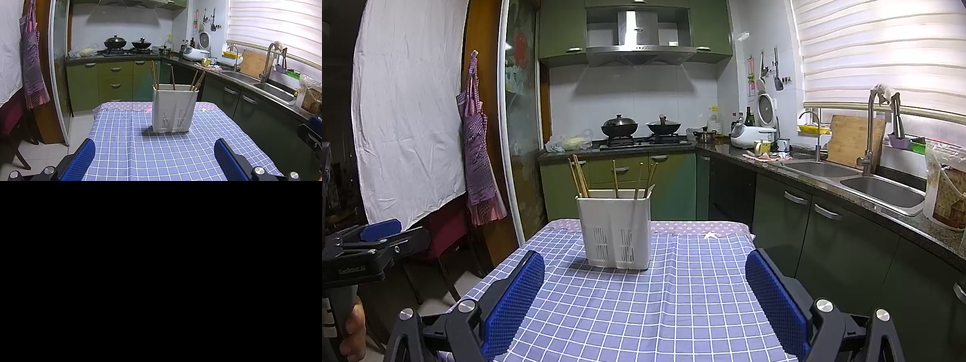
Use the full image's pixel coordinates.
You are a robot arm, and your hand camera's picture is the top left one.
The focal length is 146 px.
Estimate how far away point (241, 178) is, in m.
0.066
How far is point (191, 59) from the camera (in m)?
1.737
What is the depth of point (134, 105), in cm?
68.8
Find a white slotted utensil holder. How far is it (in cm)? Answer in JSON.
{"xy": [174, 108], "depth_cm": 46.6}
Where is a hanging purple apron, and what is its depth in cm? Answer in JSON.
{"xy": [32, 59], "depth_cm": 82.2}
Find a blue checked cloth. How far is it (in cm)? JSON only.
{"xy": [155, 169], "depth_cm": 34.9}
